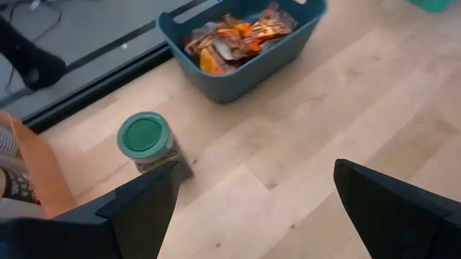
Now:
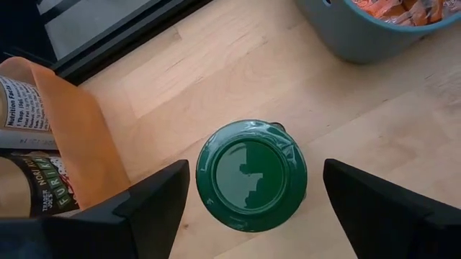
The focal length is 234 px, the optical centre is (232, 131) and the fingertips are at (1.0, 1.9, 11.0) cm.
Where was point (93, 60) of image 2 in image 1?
[51, 116]
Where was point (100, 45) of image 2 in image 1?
[58, 105]
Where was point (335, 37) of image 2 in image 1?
[204, 89]
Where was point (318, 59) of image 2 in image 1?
[202, 104]
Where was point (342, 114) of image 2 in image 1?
[218, 131]
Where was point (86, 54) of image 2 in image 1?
[47, 112]
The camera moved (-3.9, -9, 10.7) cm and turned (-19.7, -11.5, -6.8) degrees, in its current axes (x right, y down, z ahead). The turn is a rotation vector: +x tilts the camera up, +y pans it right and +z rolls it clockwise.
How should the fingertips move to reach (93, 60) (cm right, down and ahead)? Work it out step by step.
Same point in image 1: (51, 116)
Lens distortion: small
Corrected for the turn = (51, 116) rotated by (19.7, 11.5, 6.8) degrees = (112, 18)
Parallax in y = 18 − 60 = -42 px
Pixels from centre = 18 − 131 = -113 px
Depth = (focal length × move down − pixels from centre × move ahead) ÷ parallax = (234 × (-9) − (-113) × 10.7) ÷ (-42) = (-2106 − (-1209.1)) ÷ (-42) = -896.9 ÷ (-42) = 21.4 cm
Right of the camera = (x − centre x) × depth ÷ focal length = (93 − 232) × 21.4 ÷ 234 = -12.7 cm
Down from the camera = (y − centre y) × depth ÷ focal length = (60 − 131) × 21.4 ÷ 234 = -6.5 cm
Offset = (right, down, depth) − fingertips = (-12.7, -6.5, 21.4) − (1.0, 1.9, 11.0) = (-13.7, -8.4, 10.4) cm
If I closed now, would that point be between the fingertips? no
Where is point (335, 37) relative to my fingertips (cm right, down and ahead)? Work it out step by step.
Same point in image 1: (204, 89)
Lens distortion: small
Corrected for the turn = (204, 89) rotated by (19.7, 11.5, 6.8) degrees = (262, -4)
Parallax in x = 262 − 335 = -73 px
Pixels from centre = 262 − 232 = 30 px
Depth = (focal length × move right − pixels from centre × move ahead) ÷ parallax = (234 × (-3.9) − 30 × 10.7) ÷ (-73) = (-912.6 − 321) ÷ (-73) = -1233.6 ÷ (-73) = 16.9 cm
Right of the camera = (x − centre x) × depth ÷ focal length = (335 − 232) × 16.9 ÷ 234 = 7.4 cm
Down from the camera = (y − centre y) × depth ÷ focal length = (37 − 131) × 16.9 ÷ 234 = -6.8 cm
Offset = (right, down, depth) − fingertips = (7.4, -6.8, 16.9) − (1.0, 1.9, 11.0) = (6.4, -8.7, 5.9) cm
If I closed now, would that point be between the fingertips? no
